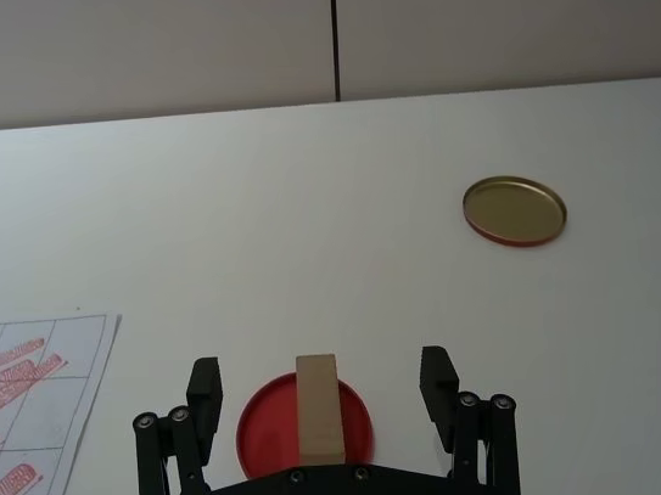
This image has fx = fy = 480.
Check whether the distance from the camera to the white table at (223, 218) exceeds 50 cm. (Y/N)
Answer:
N
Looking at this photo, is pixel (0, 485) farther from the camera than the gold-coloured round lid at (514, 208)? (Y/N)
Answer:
N
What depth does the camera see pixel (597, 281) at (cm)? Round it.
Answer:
The camera sees pixel (597, 281) at a depth of 28 cm.
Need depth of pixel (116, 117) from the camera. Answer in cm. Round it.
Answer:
The distance from the camera to pixel (116, 117) is 43 cm.
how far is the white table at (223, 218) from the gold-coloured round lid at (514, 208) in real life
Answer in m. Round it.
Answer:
The 3D distance between the gold-coloured round lid at (514, 208) and the white table at (223, 218) comes to 0.20 m.
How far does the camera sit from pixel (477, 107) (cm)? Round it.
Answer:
Pixel (477, 107) is at a depth of 40 cm.
